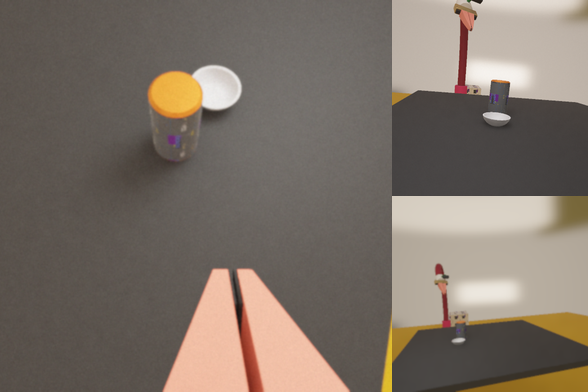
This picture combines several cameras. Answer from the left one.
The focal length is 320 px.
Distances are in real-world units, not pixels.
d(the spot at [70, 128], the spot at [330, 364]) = 0.485 metres
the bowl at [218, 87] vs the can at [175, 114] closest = the can
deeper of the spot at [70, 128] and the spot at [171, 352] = the spot at [70, 128]
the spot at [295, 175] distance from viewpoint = 0.488 metres
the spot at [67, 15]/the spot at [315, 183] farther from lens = the spot at [67, 15]
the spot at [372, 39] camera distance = 0.591 metres
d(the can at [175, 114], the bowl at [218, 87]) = 0.189 metres
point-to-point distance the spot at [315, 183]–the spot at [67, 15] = 0.514 metres
